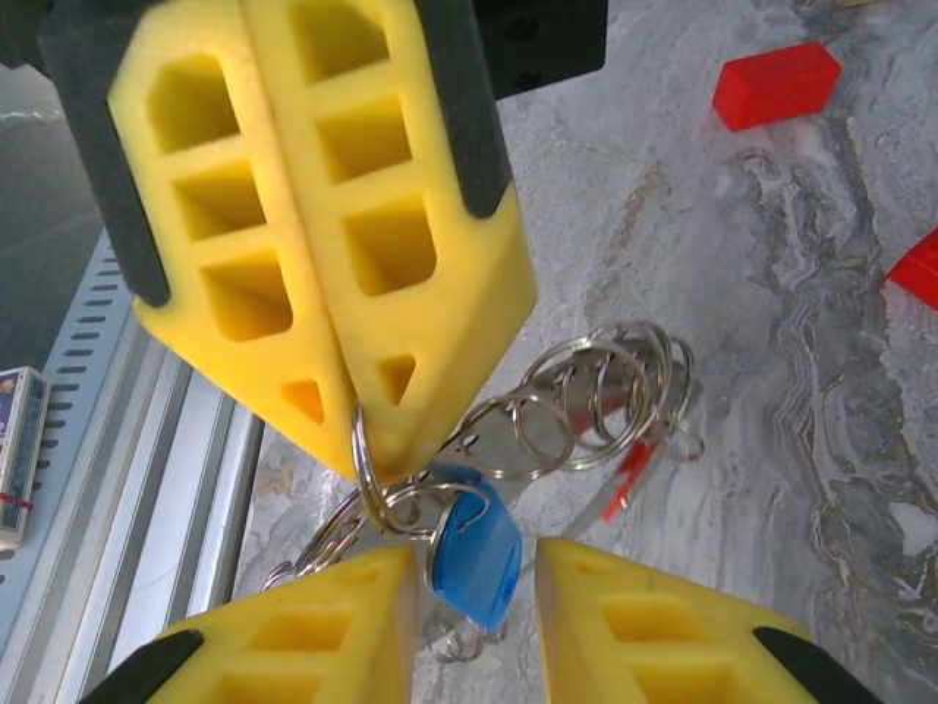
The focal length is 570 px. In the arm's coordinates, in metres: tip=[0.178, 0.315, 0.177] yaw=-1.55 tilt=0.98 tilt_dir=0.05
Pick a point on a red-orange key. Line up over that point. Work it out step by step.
Red-orange key: at (632, 477)
Where the gripper would land: (500, 642)
Error right in the picture ≈ 0.062 m
Error up in the picture ≈ 0.066 m
Picture right, in the arm's axes = (cos(yaw), sin(yaw)) = (cos(-1.55), sin(-1.55)) = (0.021, -1.000)
Picture up, in the arm's axes = (-sin(yaw), cos(yaw)) = (1.000, 0.021)
Move = error right × picture right + error up × picture up = 0.062 × (0.021, -1.000) + 0.066 × (1.000, 0.021) = (0.067, -0.061) m
New position = tip + move = (0.178, 0.315) + (0.067, -0.061) = (0.245, 0.254) m
Length of the move = √(0.067² + (-0.061)²) = 0.091 m
Lined up to begin with (within 0.02 m)? 0.091 ≥ 0.02, so no
